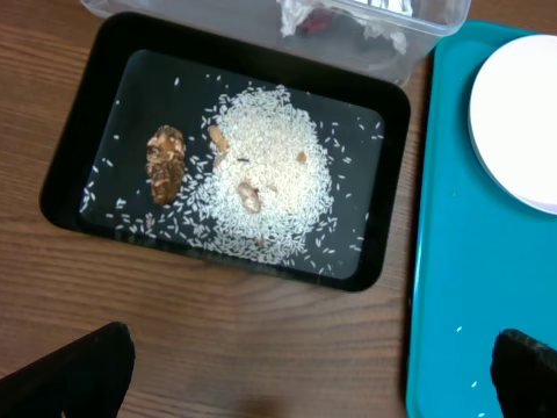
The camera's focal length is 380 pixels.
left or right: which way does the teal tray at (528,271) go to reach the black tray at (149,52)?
left

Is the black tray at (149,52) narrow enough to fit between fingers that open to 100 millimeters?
no

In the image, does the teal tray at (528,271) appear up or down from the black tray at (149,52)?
down

